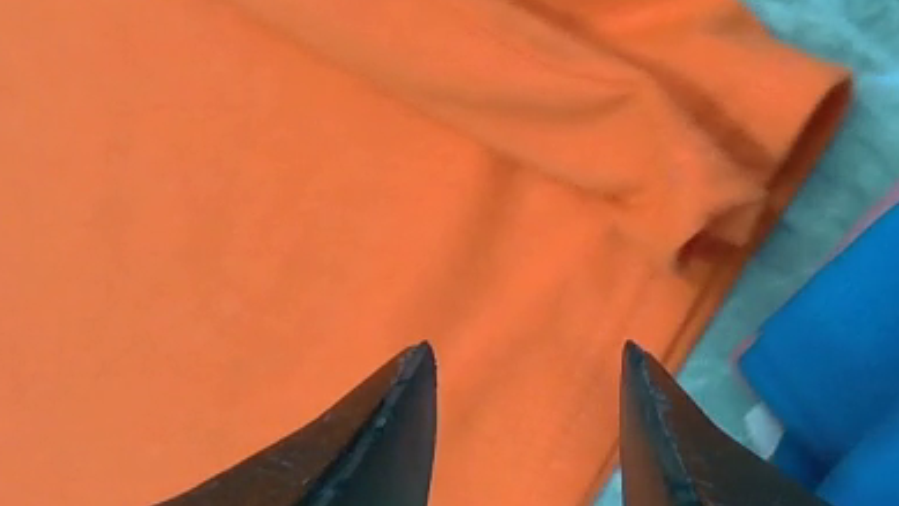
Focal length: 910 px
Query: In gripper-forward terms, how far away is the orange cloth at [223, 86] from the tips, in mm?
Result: Still 98 mm.
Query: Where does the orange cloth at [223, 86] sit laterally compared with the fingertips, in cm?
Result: Maybe 8.0 cm to the left.
